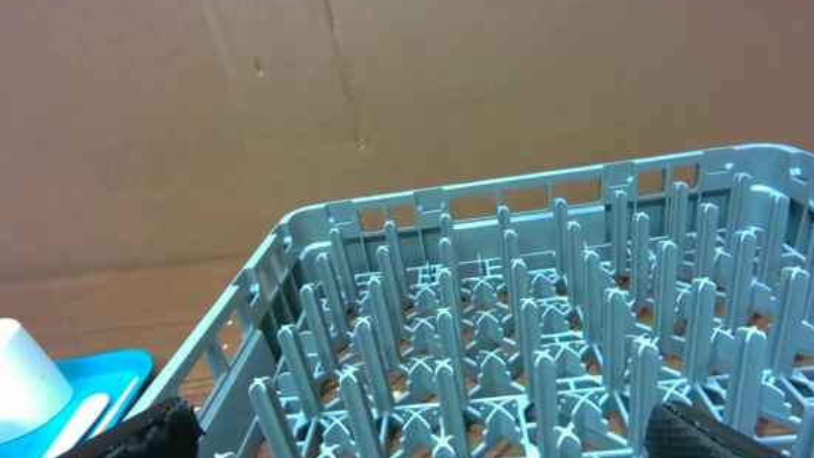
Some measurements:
**Question:** what sideways move puts the gripper in line with the cup seen at (14, 390)? Use a full sentence.
**Answer:** The lateral move that lines the hand up with the cup seen at (14, 390) is 33.1 cm to the left.

**Question:** Is the cup seen at (14, 390) still farther away than 9.2 cm along the line the tool tip is pointing?
**Answer:** yep

